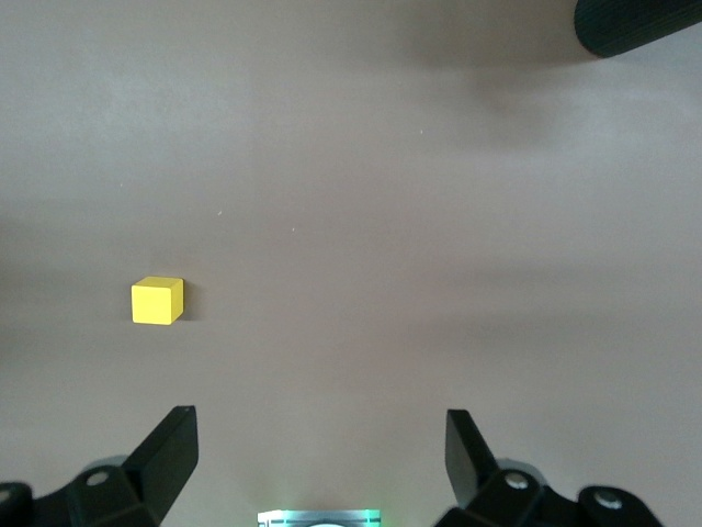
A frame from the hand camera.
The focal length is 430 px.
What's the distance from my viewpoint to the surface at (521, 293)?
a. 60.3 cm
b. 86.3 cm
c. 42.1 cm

a

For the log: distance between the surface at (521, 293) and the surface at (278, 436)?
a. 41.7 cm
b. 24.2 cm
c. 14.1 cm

a

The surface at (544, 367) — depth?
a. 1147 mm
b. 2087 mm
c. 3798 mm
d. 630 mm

d

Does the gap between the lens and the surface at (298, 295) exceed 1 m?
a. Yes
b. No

b

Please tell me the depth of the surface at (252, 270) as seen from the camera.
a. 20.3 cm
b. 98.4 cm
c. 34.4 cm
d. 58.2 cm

d

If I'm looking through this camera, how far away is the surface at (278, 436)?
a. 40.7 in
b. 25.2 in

b

